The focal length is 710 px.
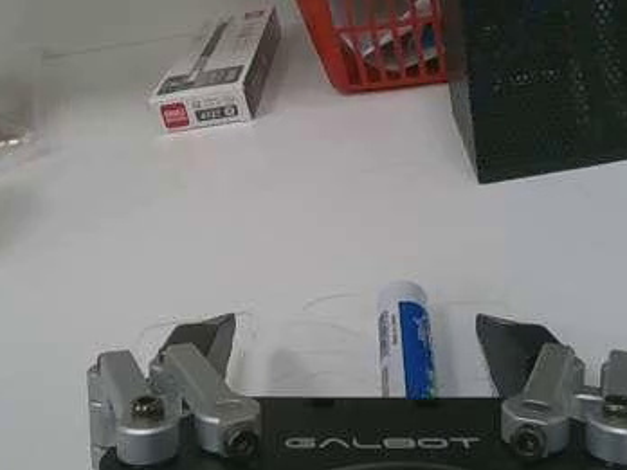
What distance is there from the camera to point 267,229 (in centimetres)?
30.6

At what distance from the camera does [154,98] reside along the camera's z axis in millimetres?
404

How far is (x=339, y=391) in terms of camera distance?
0.730 feet

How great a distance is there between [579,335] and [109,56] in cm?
45.8

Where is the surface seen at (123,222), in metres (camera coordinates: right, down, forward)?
(-0.091, -0.006, 0.339)

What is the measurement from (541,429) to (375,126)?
25.6 cm

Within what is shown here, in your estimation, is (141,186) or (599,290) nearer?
(599,290)

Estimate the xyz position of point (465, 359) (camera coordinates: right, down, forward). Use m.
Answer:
(0.047, 0.038, 0.223)

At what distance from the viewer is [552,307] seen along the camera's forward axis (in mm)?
232

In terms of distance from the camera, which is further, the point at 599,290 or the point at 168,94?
the point at 168,94

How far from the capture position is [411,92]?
38.7 cm

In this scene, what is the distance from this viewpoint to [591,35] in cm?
26.0

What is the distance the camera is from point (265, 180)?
0.341 metres

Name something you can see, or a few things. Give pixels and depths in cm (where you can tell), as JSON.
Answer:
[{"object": "black mesh pen holder", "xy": [548, 27]}, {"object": "blue-and-white pen", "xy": [404, 341], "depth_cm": 21.0}]

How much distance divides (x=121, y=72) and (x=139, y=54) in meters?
0.033

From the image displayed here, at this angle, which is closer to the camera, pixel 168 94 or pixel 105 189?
pixel 105 189

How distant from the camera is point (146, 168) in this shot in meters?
0.380

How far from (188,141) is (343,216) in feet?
0.444
